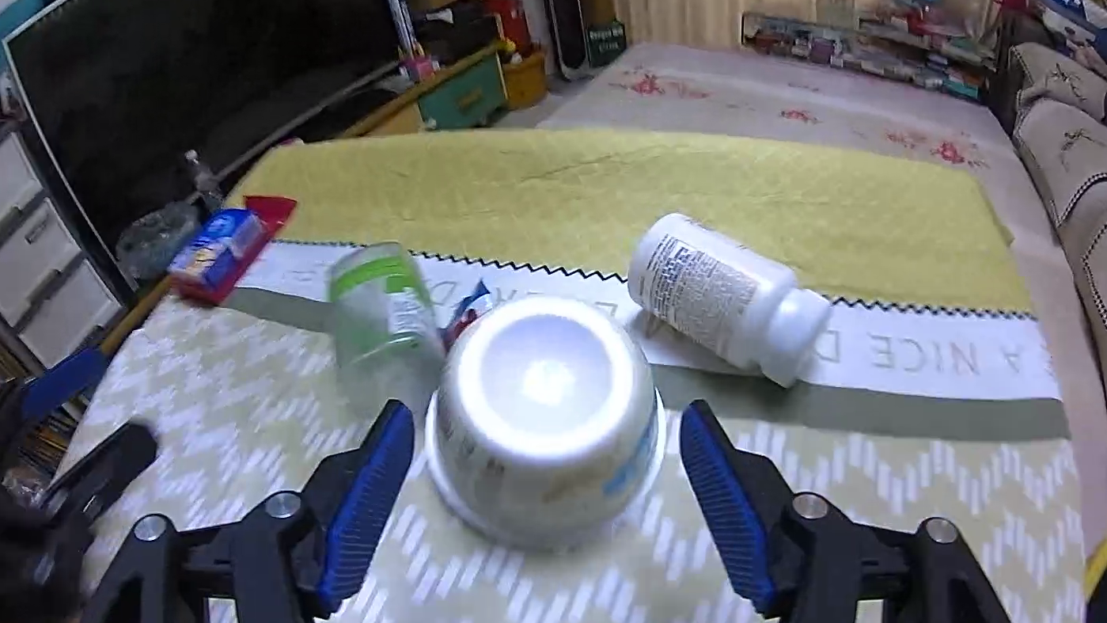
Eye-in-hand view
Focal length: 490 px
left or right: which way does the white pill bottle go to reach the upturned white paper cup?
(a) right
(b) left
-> b
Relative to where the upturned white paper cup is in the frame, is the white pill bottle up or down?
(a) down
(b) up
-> b
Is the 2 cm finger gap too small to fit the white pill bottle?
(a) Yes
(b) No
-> a
